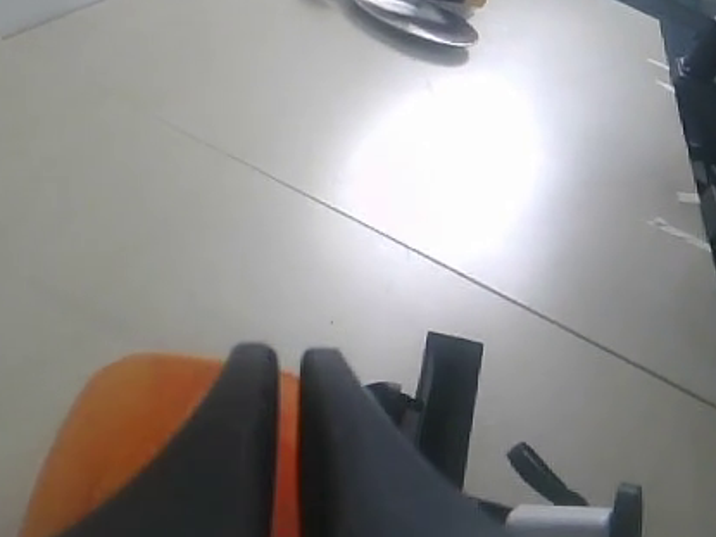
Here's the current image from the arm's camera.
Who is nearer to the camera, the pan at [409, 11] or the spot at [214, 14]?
spot at [214, 14]
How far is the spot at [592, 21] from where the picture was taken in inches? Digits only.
61.8
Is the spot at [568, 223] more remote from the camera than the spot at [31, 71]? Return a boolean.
true
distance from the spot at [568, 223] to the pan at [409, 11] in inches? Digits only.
17.7
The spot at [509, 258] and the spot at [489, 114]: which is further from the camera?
spot at [489, 114]
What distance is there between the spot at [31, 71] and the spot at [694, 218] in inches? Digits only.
28.6
